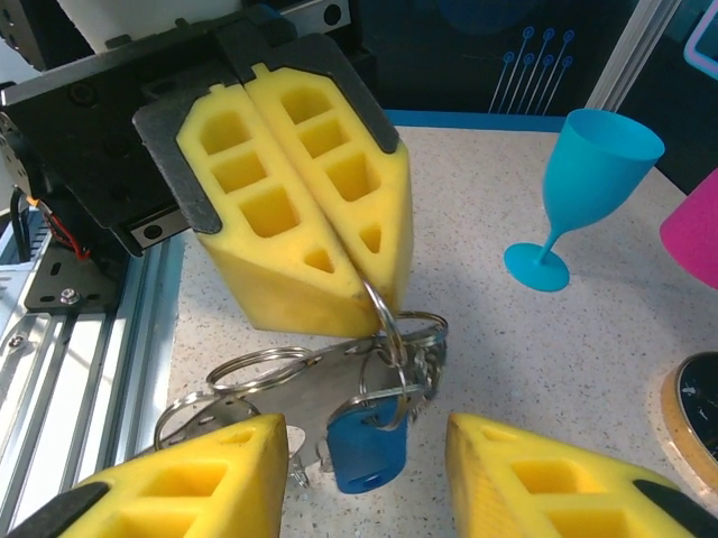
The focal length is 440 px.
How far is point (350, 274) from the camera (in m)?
0.087
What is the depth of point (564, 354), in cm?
41.0
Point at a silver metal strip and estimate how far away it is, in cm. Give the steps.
Location: (624, 61)
Edge pixels: (616, 43), (645, 60)
Size in the image = √((645 − 616)² + (60 − 43)²) = 34 px
True size ≈ 5.7 cm
Depth = focal length × true size / size in the image = 440 × 5.7 / 34 = 73.8 cm
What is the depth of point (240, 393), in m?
0.116
